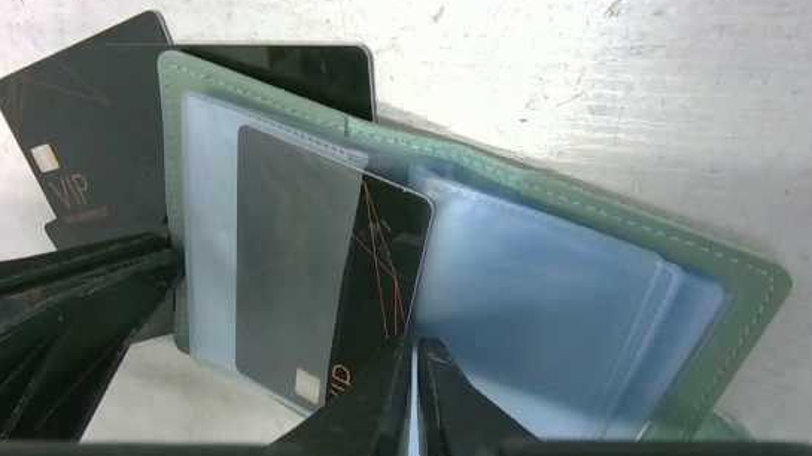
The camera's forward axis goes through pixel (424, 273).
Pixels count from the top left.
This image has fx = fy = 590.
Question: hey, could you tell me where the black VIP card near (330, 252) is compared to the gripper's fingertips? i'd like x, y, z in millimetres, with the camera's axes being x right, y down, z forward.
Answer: (-21, -24, 2)

